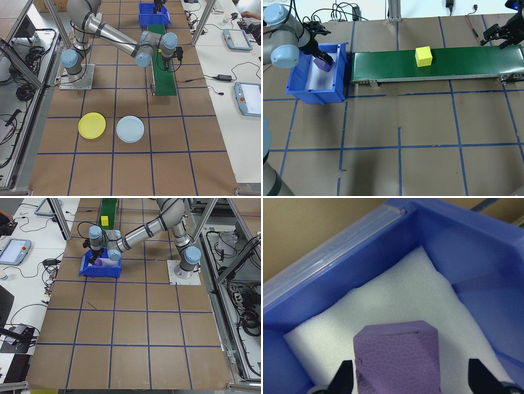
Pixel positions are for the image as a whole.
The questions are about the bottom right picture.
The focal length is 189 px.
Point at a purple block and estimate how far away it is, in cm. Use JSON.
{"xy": [397, 357], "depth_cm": 14.1}
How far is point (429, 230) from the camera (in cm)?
15.8
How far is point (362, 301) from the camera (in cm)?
19.3
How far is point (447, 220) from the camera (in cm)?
12.5
